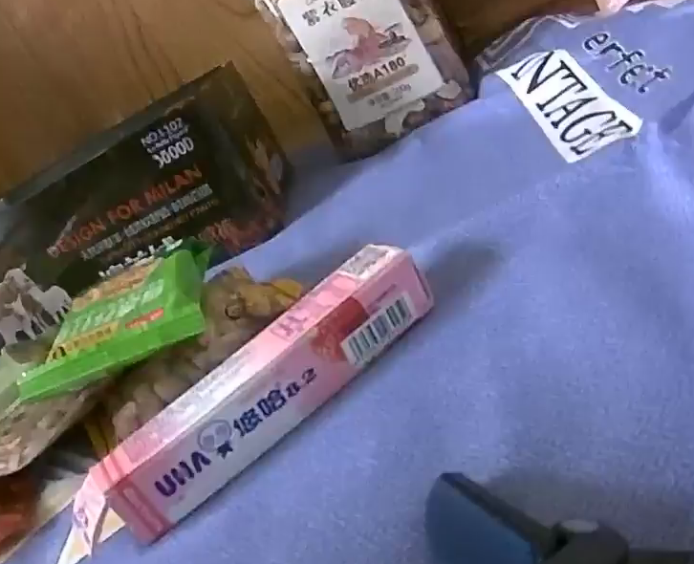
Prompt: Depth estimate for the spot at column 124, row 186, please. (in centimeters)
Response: 35.2 centimeters

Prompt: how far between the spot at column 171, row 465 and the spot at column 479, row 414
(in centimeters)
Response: 8.5 centimeters

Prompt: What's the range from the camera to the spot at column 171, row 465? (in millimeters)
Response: 190 millimeters

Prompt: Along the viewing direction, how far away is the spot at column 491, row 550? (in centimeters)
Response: 10.6 centimeters

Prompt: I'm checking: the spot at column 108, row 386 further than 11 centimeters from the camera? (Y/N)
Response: Y

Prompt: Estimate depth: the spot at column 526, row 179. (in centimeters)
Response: 26.9 centimeters

